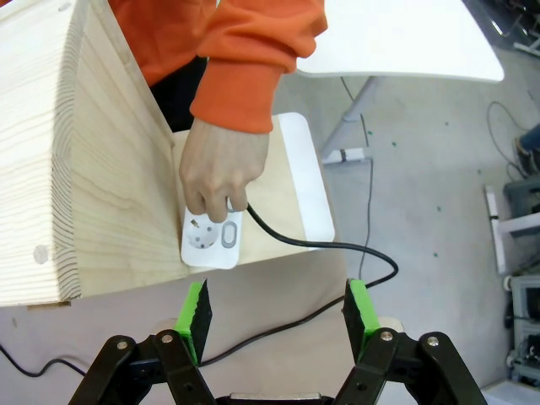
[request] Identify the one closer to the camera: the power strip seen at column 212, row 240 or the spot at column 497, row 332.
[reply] the power strip seen at column 212, row 240
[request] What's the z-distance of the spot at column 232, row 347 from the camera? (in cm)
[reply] 41.6 cm
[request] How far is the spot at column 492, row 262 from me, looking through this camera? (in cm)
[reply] 142.4 cm
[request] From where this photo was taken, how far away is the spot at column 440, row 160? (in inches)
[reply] 59.6 in
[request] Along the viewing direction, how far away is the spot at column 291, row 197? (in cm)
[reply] 41.2 cm
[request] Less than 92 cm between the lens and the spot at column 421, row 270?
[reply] no
